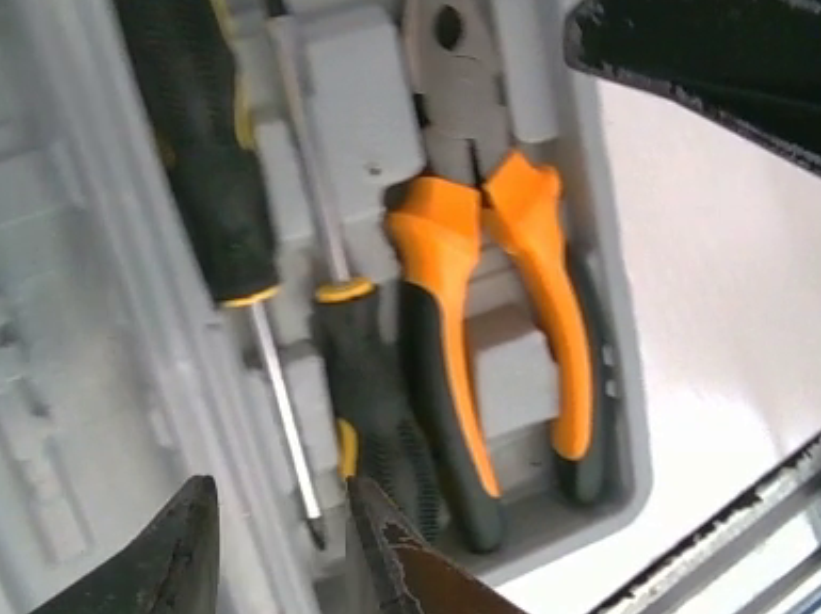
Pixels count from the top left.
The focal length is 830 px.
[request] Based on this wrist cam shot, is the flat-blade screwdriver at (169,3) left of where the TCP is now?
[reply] Yep.
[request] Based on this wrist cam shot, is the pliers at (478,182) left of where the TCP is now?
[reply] Nope.
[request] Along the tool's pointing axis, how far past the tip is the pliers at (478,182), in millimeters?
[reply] 99
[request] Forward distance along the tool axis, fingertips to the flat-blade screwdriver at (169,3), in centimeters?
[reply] 9.6
